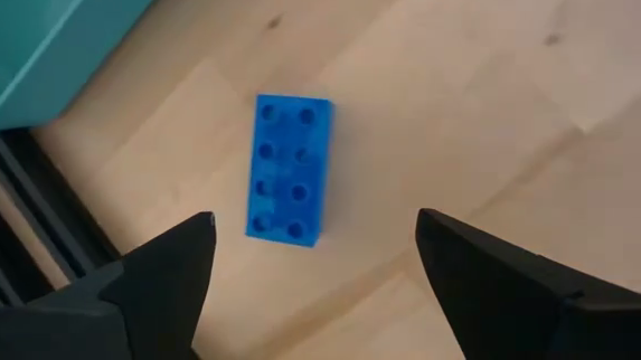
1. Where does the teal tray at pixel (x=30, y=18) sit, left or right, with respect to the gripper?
Left!
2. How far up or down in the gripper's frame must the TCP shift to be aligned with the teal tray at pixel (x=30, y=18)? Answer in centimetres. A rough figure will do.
For the arm to point straight at the teal tray at pixel (x=30, y=18), its up/down shift in gripper coordinates is 6 centimetres up.
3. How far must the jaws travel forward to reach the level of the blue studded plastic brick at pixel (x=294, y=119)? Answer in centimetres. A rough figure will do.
The blue studded plastic brick at pixel (x=294, y=119) is 5 centimetres ahead.
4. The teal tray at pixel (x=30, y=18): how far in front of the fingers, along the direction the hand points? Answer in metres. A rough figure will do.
Estimated 0.12 metres.
